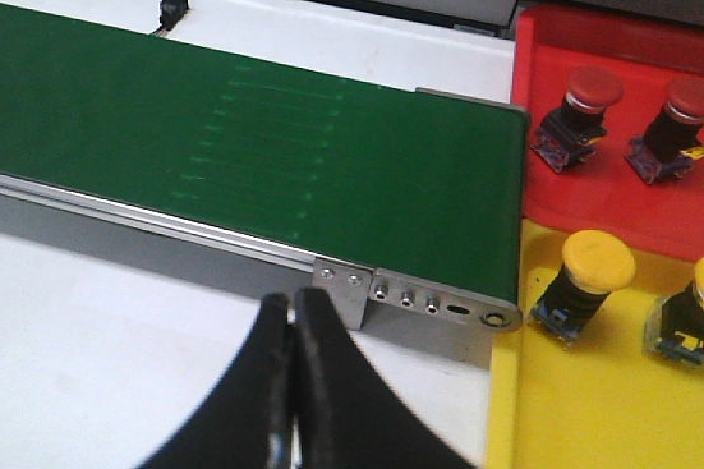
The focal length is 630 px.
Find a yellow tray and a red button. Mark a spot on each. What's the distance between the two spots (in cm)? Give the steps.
Yellow tray: pixel (597, 414), depth: about 36.3 cm
Red button: pixel (594, 87), depth: about 43.1 cm
Difference in the image plane: about 19.8 cm
Depth difference = 43.1 - 36.3 = 6.8 cm
Straight-line distance = sqrt(difference in the image plane^2 + depth difference^2) = sqrt(19.8^2 + 6.8^2) = 20.9 cm
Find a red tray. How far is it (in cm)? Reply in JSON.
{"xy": [599, 193], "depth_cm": 46.8}
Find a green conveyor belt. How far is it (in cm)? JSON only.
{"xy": [399, 180], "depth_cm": 38.5}
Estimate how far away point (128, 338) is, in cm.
38.8
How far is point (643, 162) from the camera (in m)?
0.470
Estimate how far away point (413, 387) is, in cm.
37.3
